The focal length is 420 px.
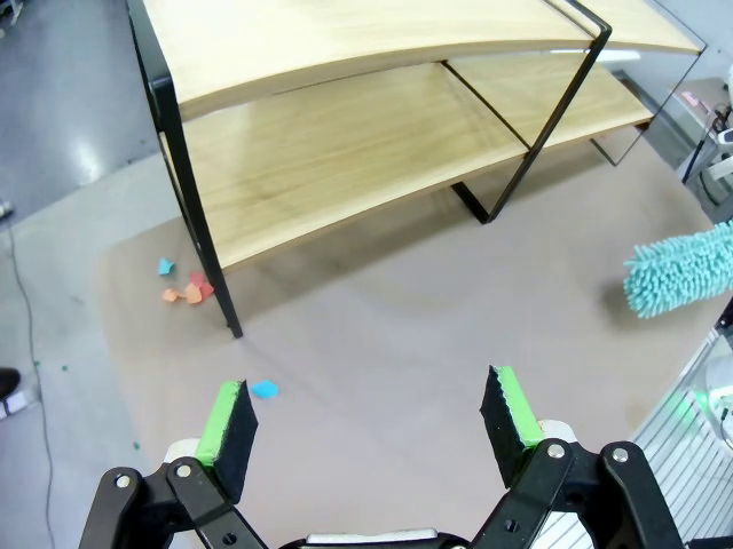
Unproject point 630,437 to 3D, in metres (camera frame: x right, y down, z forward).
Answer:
(0.388, 0.231, 0.496)

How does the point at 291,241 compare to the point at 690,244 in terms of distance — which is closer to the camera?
the point at 291,241

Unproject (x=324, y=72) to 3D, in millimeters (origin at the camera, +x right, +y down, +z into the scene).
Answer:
(-25, -124, 226)

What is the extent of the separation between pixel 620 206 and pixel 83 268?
1.722m

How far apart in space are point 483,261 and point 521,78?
0.987 feet

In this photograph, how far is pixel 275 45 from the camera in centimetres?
22.2

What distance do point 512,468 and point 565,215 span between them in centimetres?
66.4

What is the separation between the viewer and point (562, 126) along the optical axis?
0.530 m

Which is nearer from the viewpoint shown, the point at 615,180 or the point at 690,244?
the point at 690,244

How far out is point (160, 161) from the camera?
1626 mm

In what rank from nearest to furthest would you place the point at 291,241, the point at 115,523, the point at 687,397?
the point at 115,523 < the point at 291,241 < the point at 687,397

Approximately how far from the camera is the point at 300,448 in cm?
44.1

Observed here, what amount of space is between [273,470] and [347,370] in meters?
0.149

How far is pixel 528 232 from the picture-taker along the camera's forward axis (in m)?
0.633

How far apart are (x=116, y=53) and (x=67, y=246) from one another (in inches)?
57.87

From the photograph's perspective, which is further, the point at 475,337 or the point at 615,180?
the point at 615,180

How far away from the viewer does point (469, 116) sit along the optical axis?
49.7cm

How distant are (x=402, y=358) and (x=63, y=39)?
328.0 centimetres

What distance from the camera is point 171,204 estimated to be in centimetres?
152.9

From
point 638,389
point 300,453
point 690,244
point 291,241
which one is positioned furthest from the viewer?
point 638,389

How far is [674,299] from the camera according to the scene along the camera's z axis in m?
0.500

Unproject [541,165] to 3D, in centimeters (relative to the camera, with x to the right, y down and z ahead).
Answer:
(32.8, -21.8, 71.6)

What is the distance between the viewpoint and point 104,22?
2.166 m
